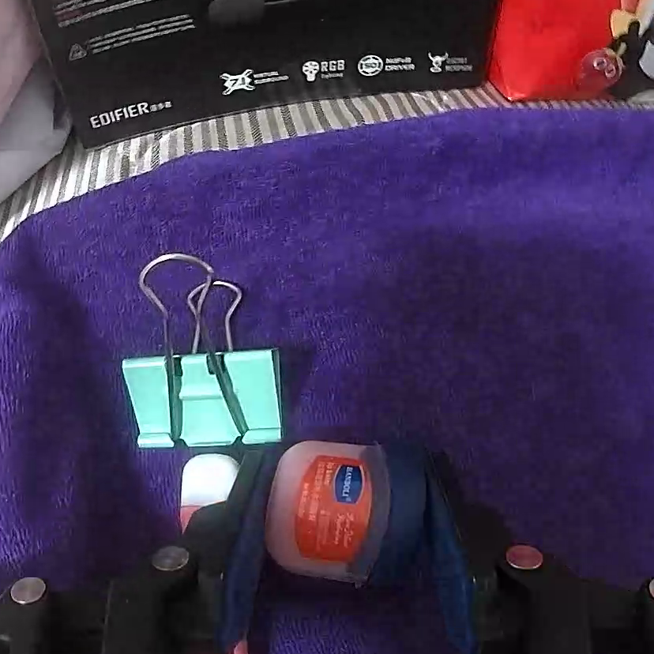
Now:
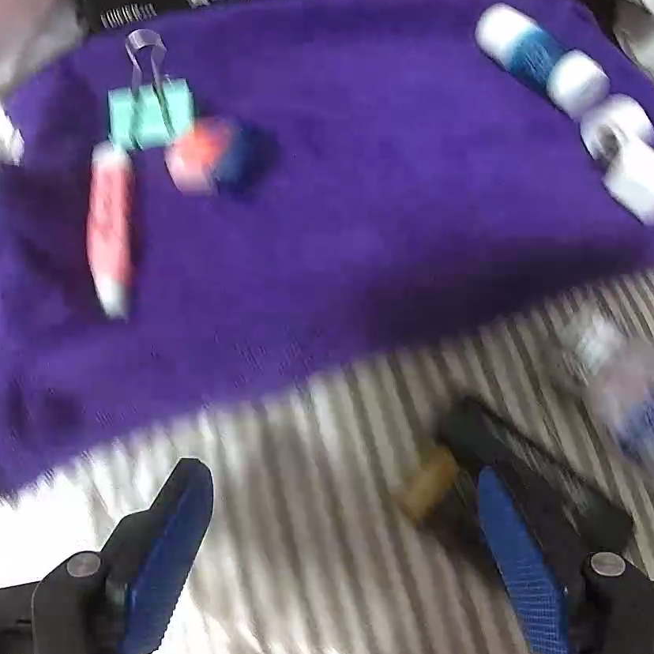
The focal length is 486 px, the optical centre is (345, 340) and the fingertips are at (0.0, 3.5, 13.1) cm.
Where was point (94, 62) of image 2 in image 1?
[82, 251]
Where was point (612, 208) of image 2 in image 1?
out of view
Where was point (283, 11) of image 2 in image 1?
[403, 151]
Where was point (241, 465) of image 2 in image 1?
out of view
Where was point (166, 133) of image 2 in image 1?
[234, 430]
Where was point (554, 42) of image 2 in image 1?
out of view
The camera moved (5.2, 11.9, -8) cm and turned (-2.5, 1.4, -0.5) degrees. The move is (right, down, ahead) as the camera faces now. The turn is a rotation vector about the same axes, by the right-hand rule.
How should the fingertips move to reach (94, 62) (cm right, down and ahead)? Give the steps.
In image 1: (82, 251)
Lens distortion: too large to triangulate
Depth ≈ 20.9 cm
Right of the camera ≈ -13.8 cm
Down from the camera ≈ -15.4 cm
From the fingertips = (right, down, depth) - fingertips = (-13.8, -15.4, 20.9) - (0.0, 3.5, 13.1) = (-13.8, -18.9, 7.8) cm
Between the fingers? no
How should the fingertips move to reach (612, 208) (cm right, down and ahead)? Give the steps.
In image 1: out of view, so can't triangulate
Depth ≈ 20.4 cm
Right of the camera ≈ 13.0 cm
Down from the camera ≈ -6.5 cm
From the fingertips = (right, down, depth) - fingertips = (13.0, -6.5, 20.4) - (0.0, 3.5, 13.1) = (13.0, -10.0, 7.3) cm
Between the fingers? no
